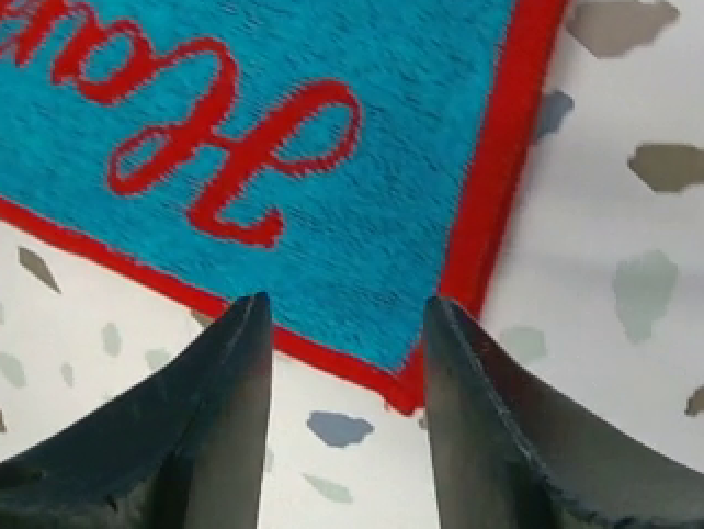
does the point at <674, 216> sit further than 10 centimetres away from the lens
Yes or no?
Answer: Yes.
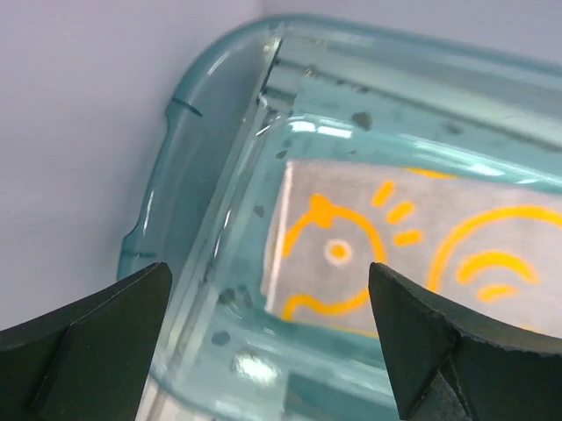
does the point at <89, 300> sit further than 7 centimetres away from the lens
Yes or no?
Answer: Yes.
